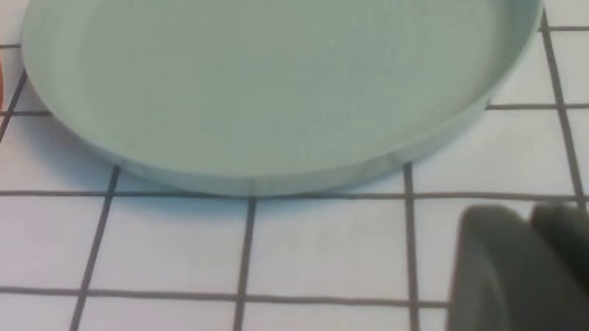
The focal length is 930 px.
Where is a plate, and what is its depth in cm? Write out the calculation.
Location: (286, 28)
Endpoints: (23, 57), (539, 0)
Apparent size = √((539 − 23)² + (57 − 0)²) = 519 px
Actual size ≈ 18.9 cm
Distance = focal length × actual size ÷ apparent size = 930 × 18.9 ÷ 519 = 33.9 cm
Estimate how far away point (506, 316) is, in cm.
7.7
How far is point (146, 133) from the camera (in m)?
0.333
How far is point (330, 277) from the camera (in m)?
0.278
